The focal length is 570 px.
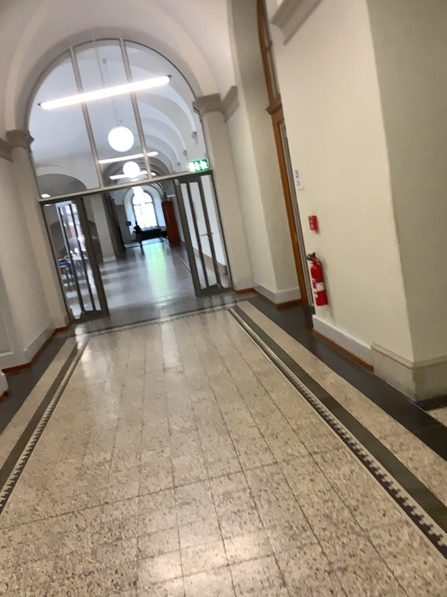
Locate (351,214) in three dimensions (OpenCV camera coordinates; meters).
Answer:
(0.97, -0.64, 4.35)

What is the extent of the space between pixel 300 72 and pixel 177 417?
3091mm

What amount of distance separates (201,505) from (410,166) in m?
2.40

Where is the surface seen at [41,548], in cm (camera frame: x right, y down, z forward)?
(-91, 125, 282)

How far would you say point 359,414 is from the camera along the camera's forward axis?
12.2 ft

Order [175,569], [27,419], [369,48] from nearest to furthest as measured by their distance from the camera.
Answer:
[175,569]
[369,48]
[27,419]

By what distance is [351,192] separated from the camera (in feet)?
14.0

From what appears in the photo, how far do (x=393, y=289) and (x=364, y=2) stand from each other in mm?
1767

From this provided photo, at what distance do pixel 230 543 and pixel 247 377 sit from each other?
8.00ft

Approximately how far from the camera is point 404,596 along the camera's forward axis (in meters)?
2.07

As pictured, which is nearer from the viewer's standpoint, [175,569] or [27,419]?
[175,569]

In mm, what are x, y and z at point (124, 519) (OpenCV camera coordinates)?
(-520, 1153, 2959)

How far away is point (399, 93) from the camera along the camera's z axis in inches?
139

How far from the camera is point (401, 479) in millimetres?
2816

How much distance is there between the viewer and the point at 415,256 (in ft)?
12.1

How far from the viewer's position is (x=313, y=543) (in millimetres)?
2466

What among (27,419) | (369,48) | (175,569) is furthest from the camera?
(27,419)

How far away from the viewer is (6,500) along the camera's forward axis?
3444 mm

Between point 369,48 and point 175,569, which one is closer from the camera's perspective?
point 175,569

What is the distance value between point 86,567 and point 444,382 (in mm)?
2488

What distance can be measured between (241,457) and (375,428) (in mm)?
836

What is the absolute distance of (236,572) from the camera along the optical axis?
7.75ft
